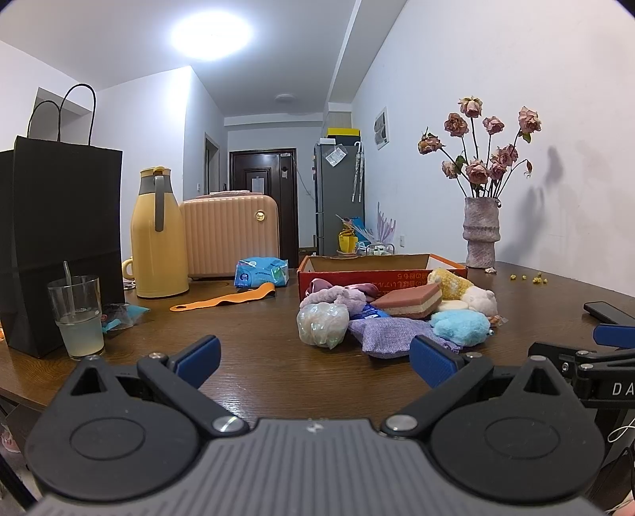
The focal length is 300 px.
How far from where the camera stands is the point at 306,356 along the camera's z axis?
35.5 cm

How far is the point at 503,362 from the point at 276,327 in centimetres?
33.5

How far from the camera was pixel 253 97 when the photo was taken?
3.796m

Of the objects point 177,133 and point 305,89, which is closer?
point 177,133

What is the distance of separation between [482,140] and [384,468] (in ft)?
4.610

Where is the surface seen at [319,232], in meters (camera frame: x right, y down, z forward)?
(0.035, -0.381, 3.491)

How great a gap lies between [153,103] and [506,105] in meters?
3.284

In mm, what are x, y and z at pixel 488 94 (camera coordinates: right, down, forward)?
(743, -737, 967)

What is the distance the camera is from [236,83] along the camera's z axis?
3262 mm

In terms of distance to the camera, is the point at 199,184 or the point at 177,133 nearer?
the point at 177,133

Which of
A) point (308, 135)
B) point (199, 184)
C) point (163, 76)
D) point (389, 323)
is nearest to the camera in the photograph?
point (389, 323)

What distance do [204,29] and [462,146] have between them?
96.55 inches

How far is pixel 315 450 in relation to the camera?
50mm

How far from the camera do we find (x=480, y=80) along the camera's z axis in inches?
39.11

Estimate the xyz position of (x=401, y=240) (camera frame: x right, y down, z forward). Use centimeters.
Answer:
(67.7, -19.6, 231.3)

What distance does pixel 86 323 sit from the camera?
0.299 meters

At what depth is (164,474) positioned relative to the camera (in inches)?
1.50

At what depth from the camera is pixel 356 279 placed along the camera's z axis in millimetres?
531

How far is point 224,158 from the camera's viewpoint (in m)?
4.606

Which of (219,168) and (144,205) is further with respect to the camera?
(219,168)

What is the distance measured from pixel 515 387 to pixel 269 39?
3226mm

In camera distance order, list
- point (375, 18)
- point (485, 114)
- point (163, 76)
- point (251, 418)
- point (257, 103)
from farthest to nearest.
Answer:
point (257, 103) → point (163, 76) → point (375, 18) → point (485, 114) → point (251, 418)

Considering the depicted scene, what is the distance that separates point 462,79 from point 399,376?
4.828 feet
